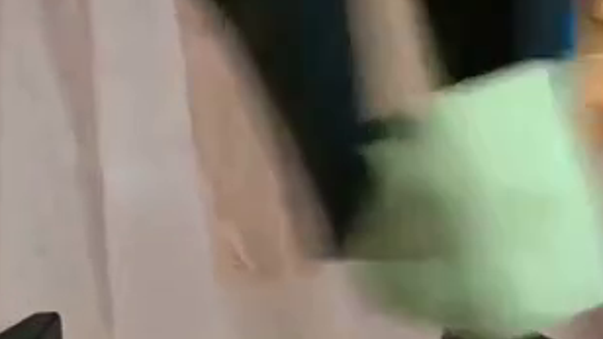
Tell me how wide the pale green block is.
about 2.9cm
